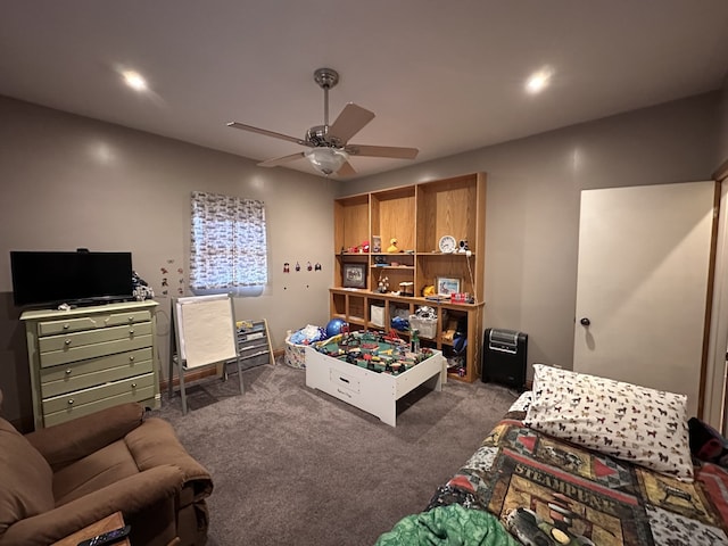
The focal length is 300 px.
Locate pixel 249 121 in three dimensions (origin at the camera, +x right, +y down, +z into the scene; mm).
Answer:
(-1050, -1395, 2746)

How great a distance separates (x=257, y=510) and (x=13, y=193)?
313 centimetres

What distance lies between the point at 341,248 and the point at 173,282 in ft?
8.29

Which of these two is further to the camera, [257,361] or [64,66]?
[257,361]

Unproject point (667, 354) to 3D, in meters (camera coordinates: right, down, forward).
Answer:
(2.36, 0.63, 2.33)

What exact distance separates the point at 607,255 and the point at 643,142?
3.37 ft

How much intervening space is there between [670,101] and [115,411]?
459cm

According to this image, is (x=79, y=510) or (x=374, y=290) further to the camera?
(x=374, y=290)

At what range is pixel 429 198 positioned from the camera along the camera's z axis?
4035 millimetres

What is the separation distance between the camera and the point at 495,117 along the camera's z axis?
2.71m

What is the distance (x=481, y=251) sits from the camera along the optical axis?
3.51m

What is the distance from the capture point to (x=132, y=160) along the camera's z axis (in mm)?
3002

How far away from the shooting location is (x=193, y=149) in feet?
11.2

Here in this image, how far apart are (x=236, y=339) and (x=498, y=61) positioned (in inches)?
133

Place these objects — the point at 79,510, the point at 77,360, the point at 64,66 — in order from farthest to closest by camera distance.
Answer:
the point at 77,360
the point at 64,66
the point at 79,510

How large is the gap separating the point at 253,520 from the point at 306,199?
3.83 metres

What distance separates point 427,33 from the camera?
5.49 feet

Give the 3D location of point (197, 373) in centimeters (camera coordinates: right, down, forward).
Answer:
(-200, 121, 359)

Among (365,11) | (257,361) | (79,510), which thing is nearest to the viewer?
(79,510)

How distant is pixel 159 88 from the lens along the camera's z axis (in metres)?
2.23

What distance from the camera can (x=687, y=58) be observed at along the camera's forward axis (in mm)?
1897

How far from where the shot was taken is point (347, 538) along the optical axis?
5.12 ft
